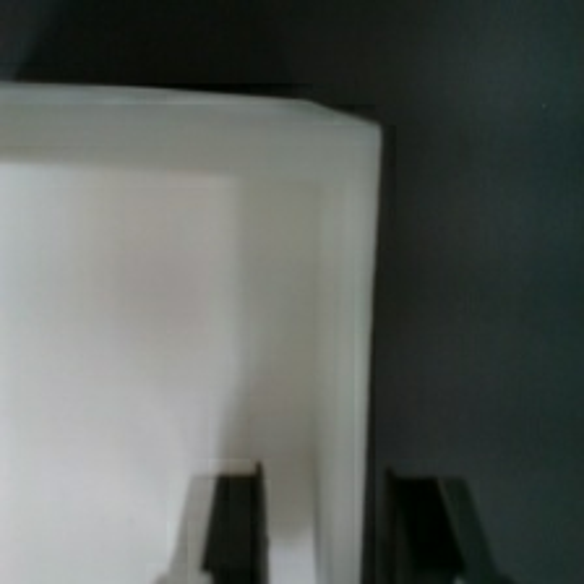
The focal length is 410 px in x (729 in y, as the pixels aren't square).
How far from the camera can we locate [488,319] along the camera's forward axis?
0.620 ft

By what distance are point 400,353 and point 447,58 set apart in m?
0.074

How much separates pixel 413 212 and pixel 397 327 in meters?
0.030

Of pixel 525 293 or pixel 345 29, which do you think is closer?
pixel 345 29

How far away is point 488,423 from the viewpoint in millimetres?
197

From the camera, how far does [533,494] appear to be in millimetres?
204

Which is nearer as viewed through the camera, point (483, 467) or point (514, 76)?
point (514, 76)

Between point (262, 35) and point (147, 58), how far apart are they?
1.76 inches

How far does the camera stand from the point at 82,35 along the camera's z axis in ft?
0.517

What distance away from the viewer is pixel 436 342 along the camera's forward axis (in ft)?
0.619

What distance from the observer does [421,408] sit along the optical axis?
0.193 metres

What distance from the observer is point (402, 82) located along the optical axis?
170mm

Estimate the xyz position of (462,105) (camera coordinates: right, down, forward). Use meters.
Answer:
(0.070, -0.043, 0.174)

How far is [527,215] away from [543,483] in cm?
7.8

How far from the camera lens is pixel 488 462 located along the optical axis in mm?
200

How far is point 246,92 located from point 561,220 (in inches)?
5.60

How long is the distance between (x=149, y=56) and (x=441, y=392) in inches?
5.93

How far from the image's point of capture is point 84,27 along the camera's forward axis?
157 millimetres

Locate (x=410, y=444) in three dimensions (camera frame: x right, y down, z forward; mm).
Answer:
(54, 42, 196)

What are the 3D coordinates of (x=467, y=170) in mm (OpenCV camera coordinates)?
(74, -28, 178)
